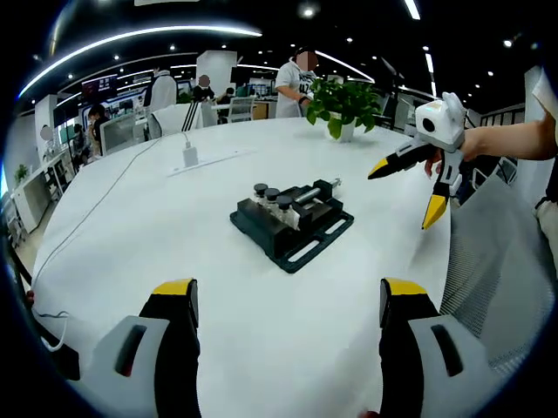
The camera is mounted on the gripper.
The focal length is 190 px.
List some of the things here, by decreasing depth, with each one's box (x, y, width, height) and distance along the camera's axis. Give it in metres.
1. gray mesh chair: [226, 98, 29, 25]; 2.823 m
2. green potted plant: [177, 91, 16, 13]; 2.310 m
3. green potted plant: [307, 78, 73, 64]; 0.650 m
4. white power adapter: [183, 134, 16, 34]; 0.429 m

